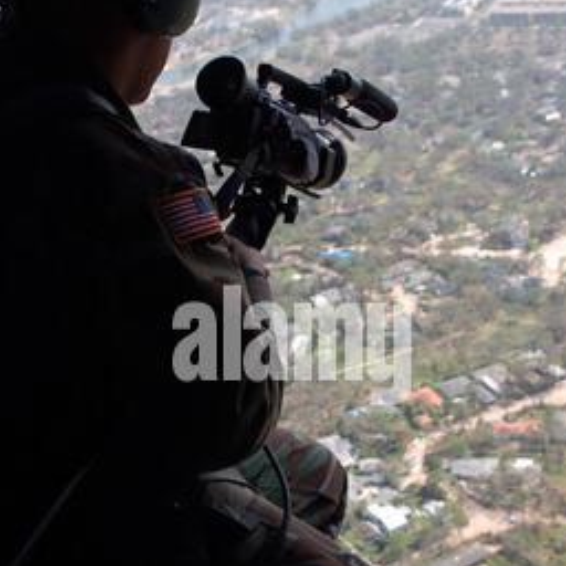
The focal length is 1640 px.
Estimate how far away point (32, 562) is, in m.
1.862
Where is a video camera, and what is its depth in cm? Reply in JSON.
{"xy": [277, 135], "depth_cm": 216.0}
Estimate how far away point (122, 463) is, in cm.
185.4
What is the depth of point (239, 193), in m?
2.164
